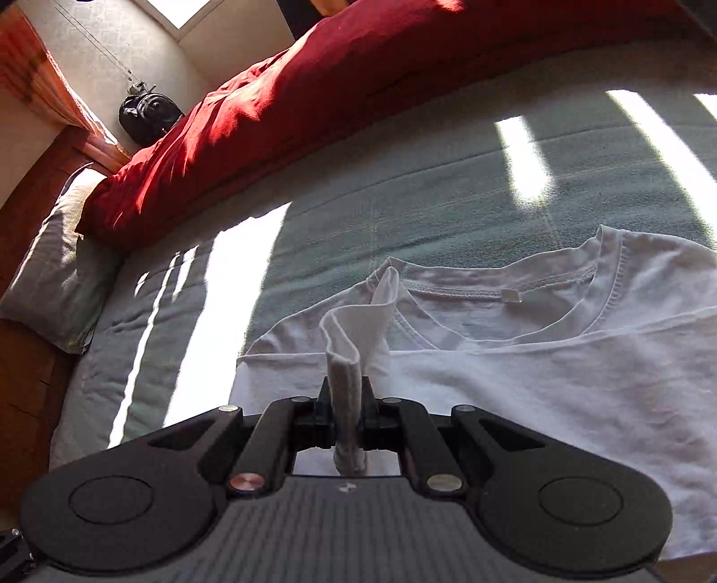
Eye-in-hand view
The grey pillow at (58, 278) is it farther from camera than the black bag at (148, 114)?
No.
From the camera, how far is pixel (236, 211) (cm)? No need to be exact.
54 cm.
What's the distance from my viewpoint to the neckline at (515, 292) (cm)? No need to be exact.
20 cm.
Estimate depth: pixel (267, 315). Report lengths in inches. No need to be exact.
14 in.
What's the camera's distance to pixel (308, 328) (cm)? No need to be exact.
30 cm.
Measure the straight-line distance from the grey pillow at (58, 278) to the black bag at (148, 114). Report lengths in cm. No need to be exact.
95 cm.
